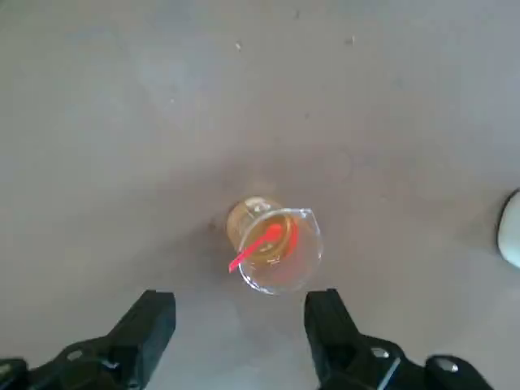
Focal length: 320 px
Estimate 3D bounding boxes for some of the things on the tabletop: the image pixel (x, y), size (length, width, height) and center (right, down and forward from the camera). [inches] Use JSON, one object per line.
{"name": "clear plastic cup", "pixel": [283, 265], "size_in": [3.1, 3.0, 3.7], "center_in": [0.3, 1.7, 12.5]}

